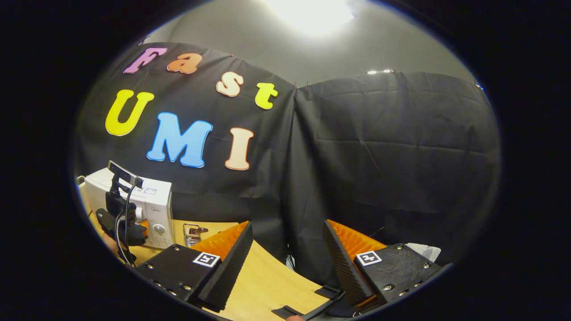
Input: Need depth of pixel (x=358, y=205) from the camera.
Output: 702 millimeters.
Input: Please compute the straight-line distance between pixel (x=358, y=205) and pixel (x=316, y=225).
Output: 345 millimeters.
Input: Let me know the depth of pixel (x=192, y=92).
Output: 626 millimeters.
